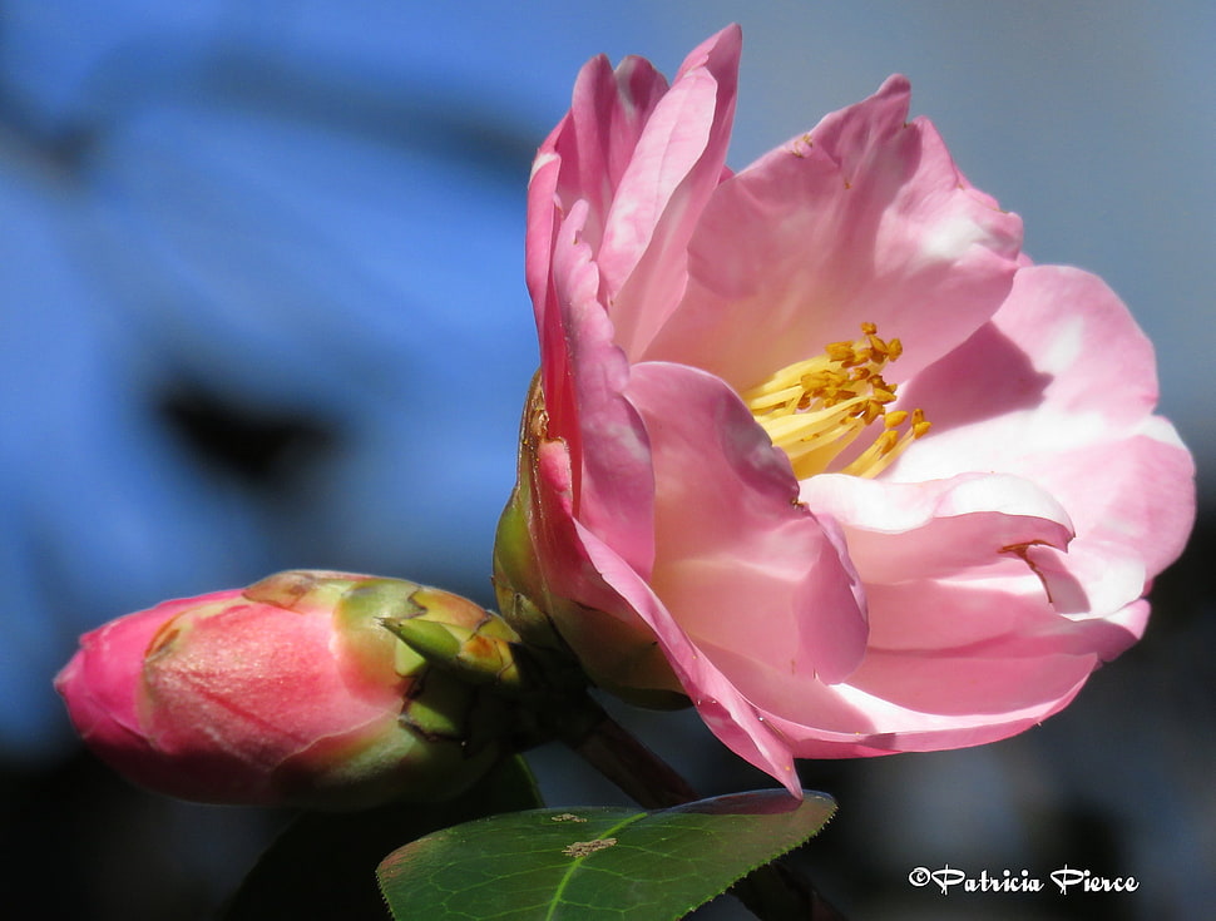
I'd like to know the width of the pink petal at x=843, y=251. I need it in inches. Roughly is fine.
Around 1 in across.
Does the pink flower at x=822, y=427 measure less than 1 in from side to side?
No
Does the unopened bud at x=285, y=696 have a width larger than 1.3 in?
No
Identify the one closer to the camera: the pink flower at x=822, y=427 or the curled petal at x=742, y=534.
The curled petal sits closer.
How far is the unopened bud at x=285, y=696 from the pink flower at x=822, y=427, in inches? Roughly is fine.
That's roughly 2 in.
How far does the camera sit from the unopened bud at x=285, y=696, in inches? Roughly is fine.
Somewhere near 6 in.
